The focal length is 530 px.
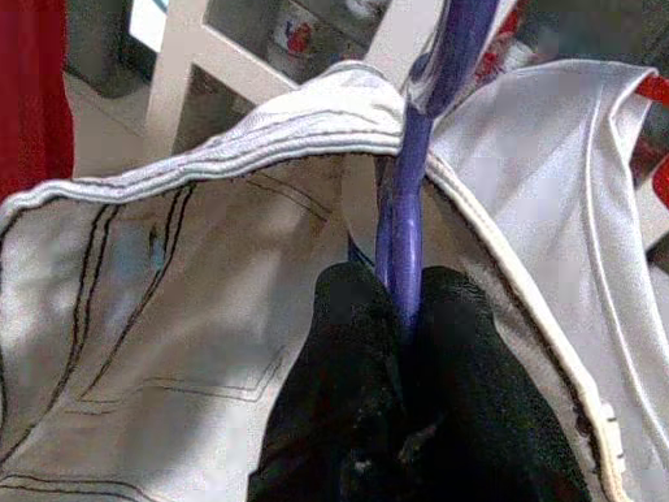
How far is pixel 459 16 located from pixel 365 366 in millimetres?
44

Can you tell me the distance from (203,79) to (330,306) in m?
0.831

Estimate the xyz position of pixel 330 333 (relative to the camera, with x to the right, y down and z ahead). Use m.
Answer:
(0.000, 0.011, 0.070)

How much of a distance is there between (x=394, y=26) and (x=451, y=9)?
60.8 cm

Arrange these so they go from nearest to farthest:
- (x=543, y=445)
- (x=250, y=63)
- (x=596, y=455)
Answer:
(x=543, y=445) → (x=596, y=455) → (x=250, y=63)

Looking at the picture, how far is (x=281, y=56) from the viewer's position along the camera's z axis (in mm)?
859

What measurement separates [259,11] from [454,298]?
32.63 inches

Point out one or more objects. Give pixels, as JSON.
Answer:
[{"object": "thin purple plastic hanger", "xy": [413, 143]}]

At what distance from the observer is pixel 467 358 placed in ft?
0.222

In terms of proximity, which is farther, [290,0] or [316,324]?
[290,0]

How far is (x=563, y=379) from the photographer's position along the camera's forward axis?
3.33 inches

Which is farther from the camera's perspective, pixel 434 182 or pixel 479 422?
pixel 434 182

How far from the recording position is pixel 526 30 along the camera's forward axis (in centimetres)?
62.3

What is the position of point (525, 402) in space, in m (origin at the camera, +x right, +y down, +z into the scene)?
(0.023, 0.018, 0.062)

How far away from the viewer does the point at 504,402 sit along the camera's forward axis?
0.062 m

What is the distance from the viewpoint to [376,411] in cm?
5.9

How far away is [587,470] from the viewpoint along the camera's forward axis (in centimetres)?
8.4

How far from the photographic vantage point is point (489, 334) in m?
0.072
